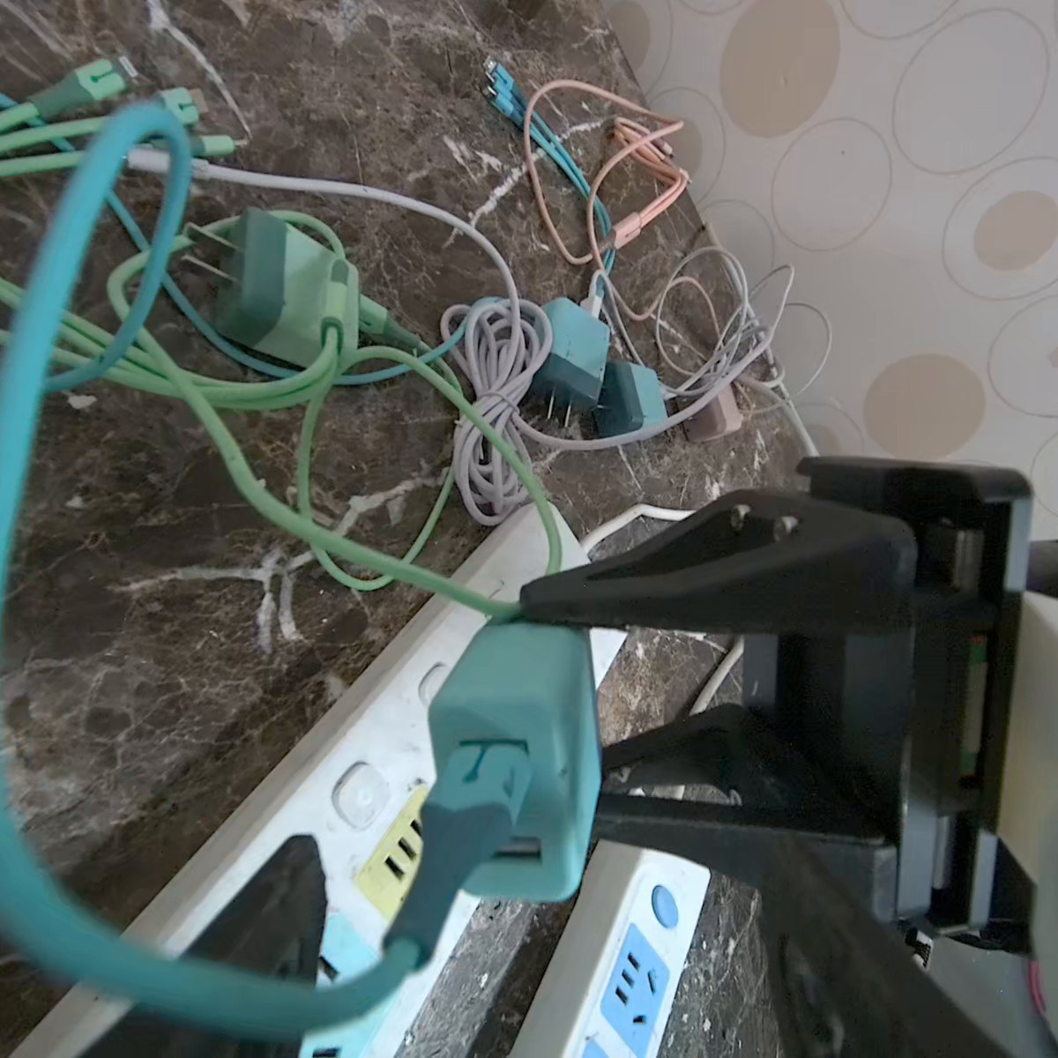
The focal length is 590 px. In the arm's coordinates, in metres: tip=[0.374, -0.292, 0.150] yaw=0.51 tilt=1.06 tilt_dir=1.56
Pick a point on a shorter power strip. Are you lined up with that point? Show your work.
Shorter power strip: at (612, 979)
Going straight down, the gripper lands at: (478, 864)
Offset right in the picture ≈ 0.139 m
Offset up in the picture ≈ -0.054 m
Picture right, in the arm's axes = (cos(yaw), sin(yaw)) = (cos(0.51), sin(0.51)) = (0.873, 0.488)
Picture up, in the arm's axes = (-sin(yaw), cos(yaw)) = (-0.488, 0.873)
Move = offset right × picture right + offset up × picture up = 0.139 × (0.873, 0.488) + (-0.054) × (-0.488, 0.873) = (0.148, 0.021) m
Goal = tip + move = (0.374, -0.292) + (0.148, 0.021) = (0.522, -0.271) m
Distance to move = √(0.148² + 0.021²) = 0.149 m
Lined up (within 0.02 m)? 0.149 ≥ 0.02, so no
